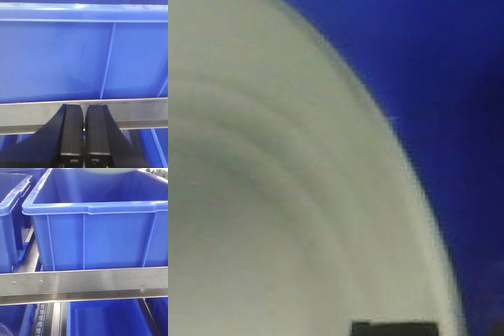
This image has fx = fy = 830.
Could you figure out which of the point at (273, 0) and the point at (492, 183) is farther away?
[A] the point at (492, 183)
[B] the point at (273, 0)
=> A
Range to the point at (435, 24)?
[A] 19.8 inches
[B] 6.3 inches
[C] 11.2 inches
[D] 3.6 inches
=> A
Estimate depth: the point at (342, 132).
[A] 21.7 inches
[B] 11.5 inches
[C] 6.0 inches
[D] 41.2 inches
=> C
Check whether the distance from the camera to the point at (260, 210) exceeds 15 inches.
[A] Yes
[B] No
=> B
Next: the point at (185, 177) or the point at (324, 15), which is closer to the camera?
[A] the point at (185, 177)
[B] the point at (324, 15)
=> A
